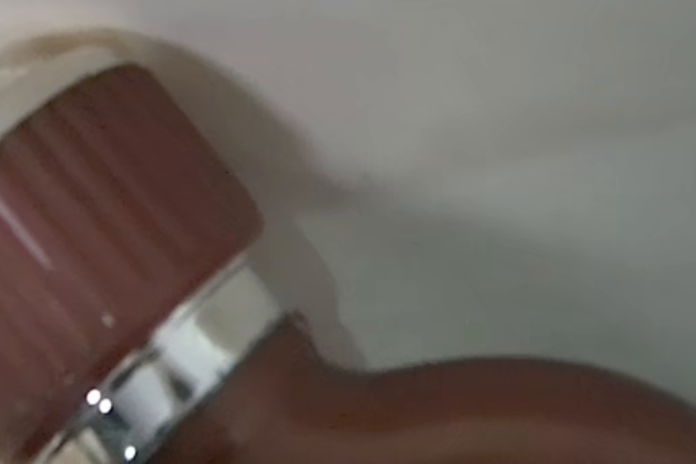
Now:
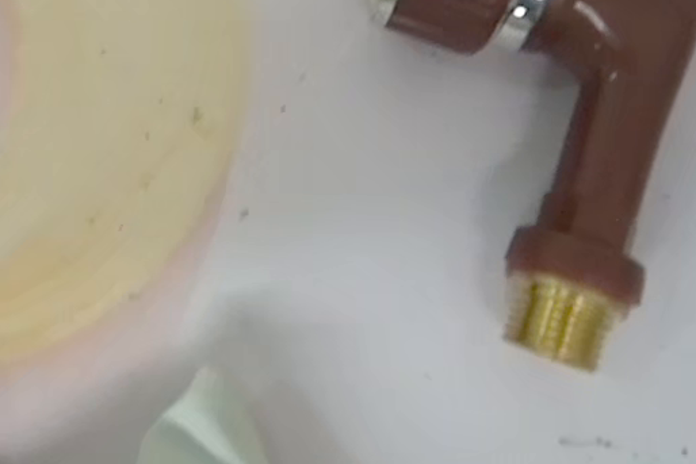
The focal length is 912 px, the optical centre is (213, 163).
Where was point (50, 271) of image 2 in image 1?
out of view
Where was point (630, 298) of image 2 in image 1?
out of view
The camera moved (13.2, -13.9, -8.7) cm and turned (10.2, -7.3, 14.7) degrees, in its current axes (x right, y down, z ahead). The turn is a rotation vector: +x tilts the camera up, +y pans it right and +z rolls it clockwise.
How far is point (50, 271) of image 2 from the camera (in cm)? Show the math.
Same point in image 1: out of view, so can't triangulate
Estimated depth ≈ 22.3 cm
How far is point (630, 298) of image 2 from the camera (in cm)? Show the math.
Same point in image 1: out of view, so can't triangulate
Estimated depth ≈ 18.2 cm
